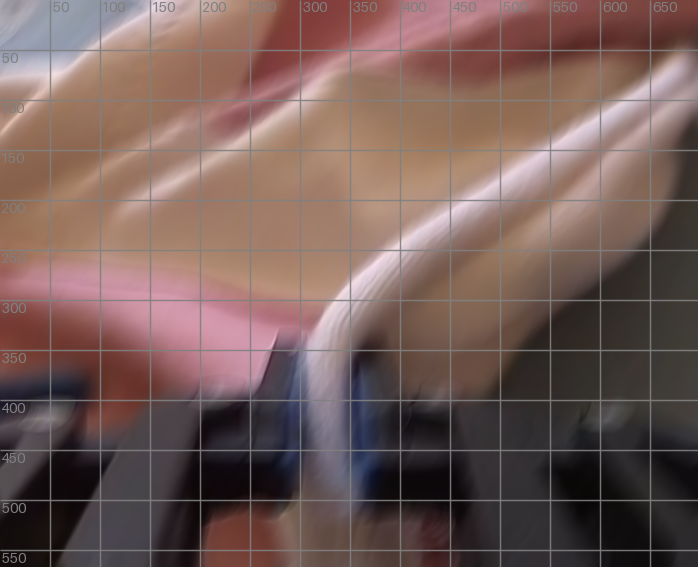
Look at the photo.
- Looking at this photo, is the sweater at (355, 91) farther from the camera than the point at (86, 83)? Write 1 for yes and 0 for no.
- 0
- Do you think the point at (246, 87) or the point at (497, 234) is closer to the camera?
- The point at (497, 234) sits closer.
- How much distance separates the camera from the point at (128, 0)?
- About 55.4 centimeters.
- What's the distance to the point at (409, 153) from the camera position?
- Looks like 26.9 centimeters.
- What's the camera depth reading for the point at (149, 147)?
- Its depth is about 36.2 centimeters.
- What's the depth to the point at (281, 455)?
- Its depth is about 9.9 centimeters.
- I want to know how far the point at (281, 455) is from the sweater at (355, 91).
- Approximately 21.4 centimeters.
